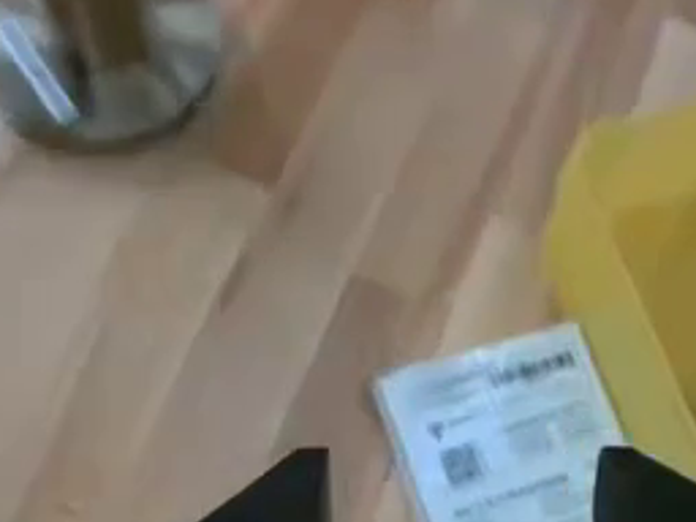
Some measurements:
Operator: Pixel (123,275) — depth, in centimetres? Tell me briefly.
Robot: Pixel (123,275) appears at a camera distance of 34.8 centimetres.
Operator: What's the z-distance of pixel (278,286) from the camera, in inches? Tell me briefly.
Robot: The distance from the camera to pixel (278,286) is 13.9 inches.
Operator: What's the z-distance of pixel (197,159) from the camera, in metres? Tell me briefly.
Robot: Along the camera's viewing axis, pixel (197,159) is 0.373 metres out.
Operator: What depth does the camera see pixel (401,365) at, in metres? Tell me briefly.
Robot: In camera coordinates, pixel (401,365) has a depth of 0.346 metres.
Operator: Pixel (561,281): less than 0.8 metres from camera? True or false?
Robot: true
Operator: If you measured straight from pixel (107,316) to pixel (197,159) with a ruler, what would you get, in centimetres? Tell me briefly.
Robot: The Euclidean distance from pixel (107,316) to pixel (197,159) measures 7.7 centimetres.
